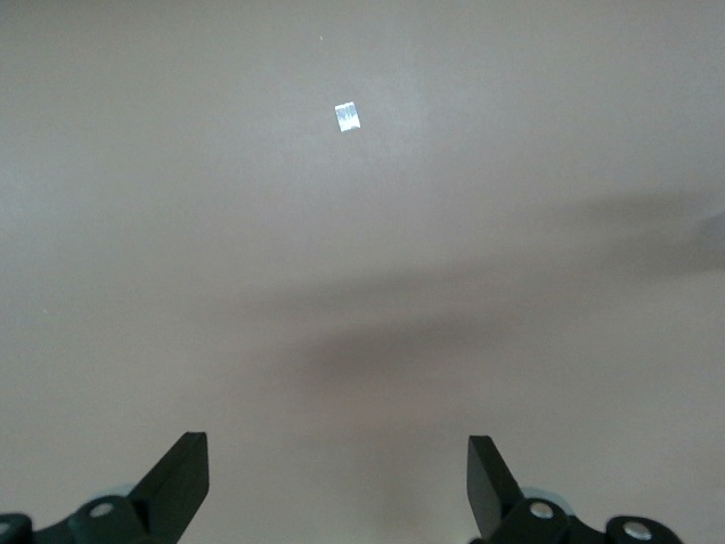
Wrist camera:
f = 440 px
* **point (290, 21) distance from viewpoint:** 50.7 cm
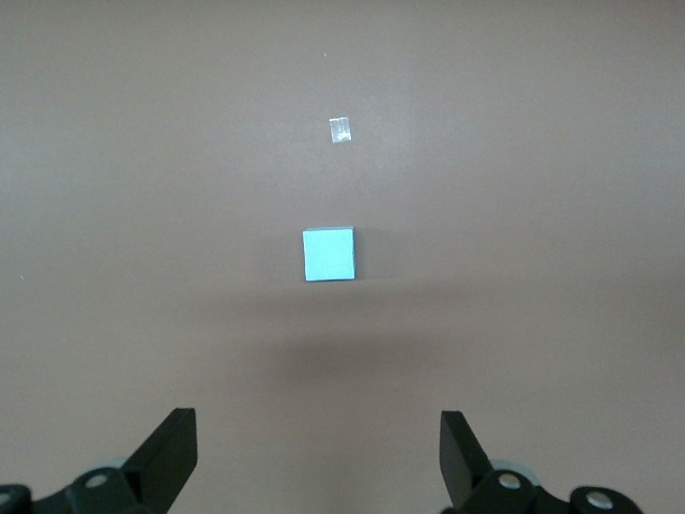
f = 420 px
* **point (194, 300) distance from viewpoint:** 55.5 cm
